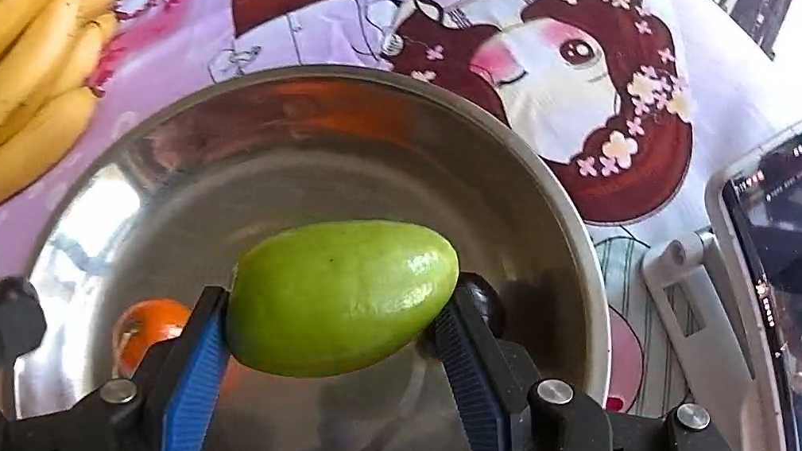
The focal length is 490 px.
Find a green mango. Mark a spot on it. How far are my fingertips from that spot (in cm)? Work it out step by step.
Where the fingertips would meet: pixel (334, 303), depth: about 12.9 cm
Green mango: pixel (327, 298), depth: about 10.4 cm
Forward = object depth - fingertip depth = 10.4 - 12.9 = -2.5 cm
Right of the fingertips: about -0.2 cm
Down from the fingertips: about -0.8 cm
Straight-line distance = sqrt(forward^2 + right^2 + down^2) = sqrt((-2.5)^2 + (-0.2)^2 + (-0.8)^2) = 2.6 cm
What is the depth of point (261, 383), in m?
0.177
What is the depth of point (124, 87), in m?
0.305
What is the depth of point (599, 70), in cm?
21.8
